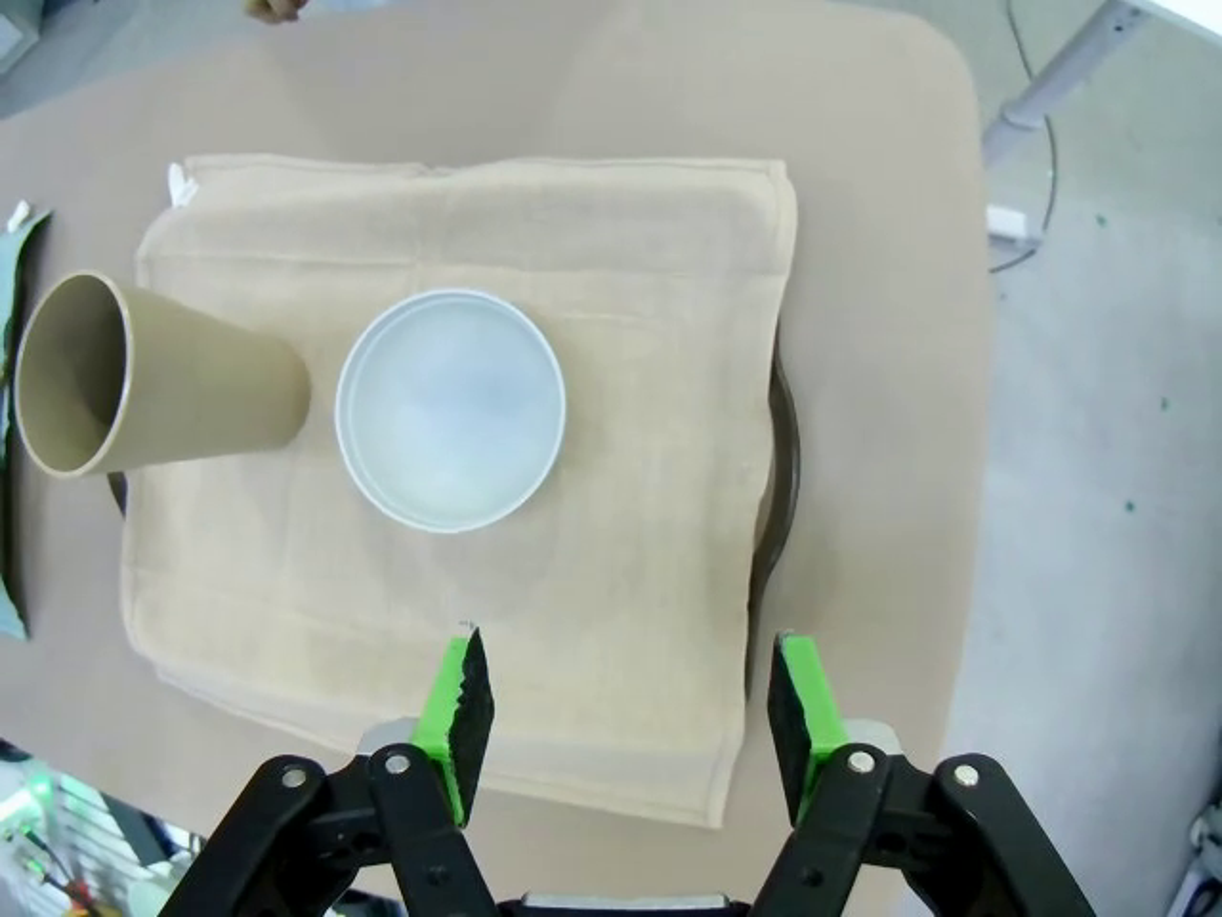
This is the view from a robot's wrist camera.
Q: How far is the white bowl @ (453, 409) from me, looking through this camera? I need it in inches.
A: 14.1
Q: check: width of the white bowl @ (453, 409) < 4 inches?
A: no
